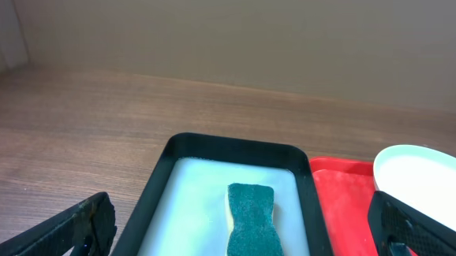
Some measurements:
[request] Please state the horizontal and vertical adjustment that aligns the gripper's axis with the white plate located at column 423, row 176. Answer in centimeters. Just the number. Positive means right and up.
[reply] (+27.2, -17.7)
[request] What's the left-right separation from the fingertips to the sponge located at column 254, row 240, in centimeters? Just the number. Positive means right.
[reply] +1.2
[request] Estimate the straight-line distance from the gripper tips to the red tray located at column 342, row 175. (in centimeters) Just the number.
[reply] 32.0
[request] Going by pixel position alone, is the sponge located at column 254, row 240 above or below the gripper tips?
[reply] below
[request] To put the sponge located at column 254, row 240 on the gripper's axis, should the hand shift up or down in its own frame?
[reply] down
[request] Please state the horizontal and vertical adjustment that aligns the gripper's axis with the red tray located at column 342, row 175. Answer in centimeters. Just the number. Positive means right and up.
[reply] (+14.7, -17.1)
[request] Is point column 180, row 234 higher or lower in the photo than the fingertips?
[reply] lower
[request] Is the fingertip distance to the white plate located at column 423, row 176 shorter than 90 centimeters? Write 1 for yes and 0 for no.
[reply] 1
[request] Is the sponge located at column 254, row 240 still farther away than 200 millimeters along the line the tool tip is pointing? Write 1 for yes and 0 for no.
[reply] 0
